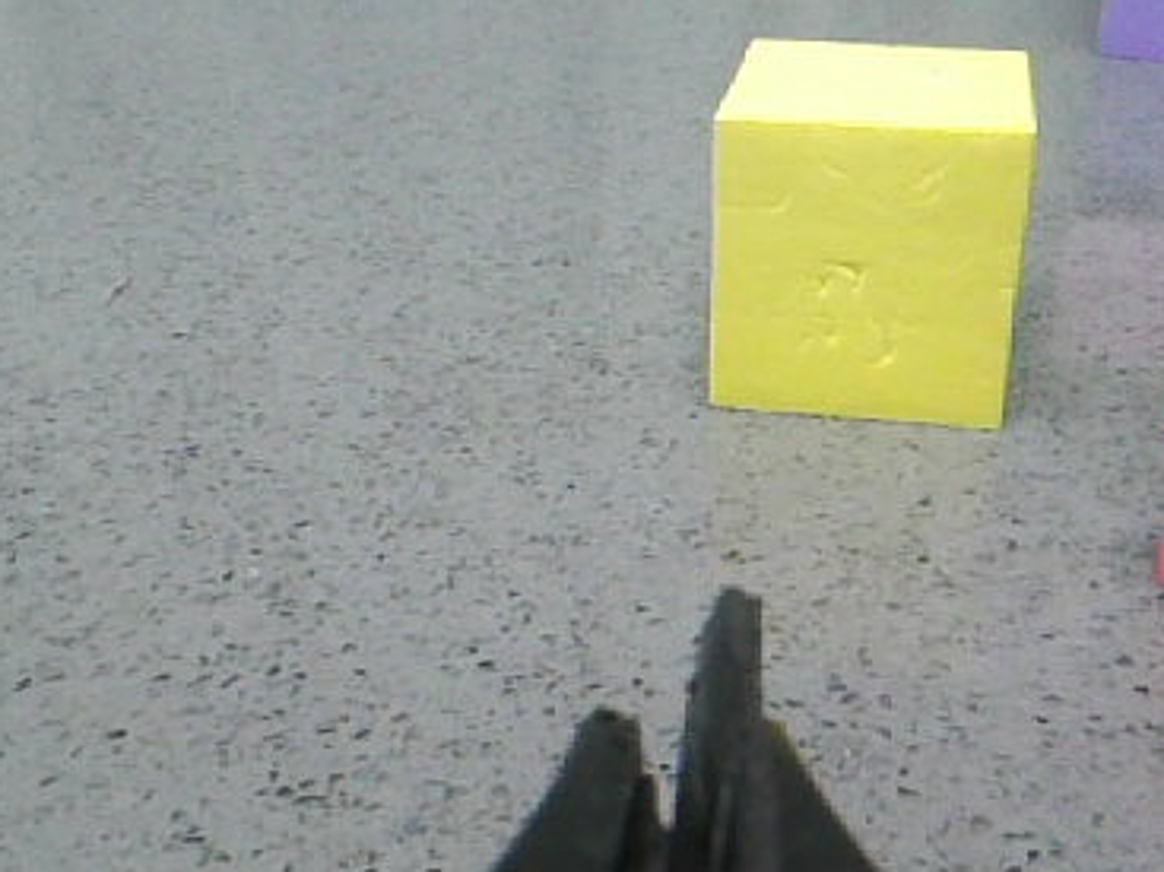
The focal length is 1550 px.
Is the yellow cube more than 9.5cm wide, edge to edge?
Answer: no
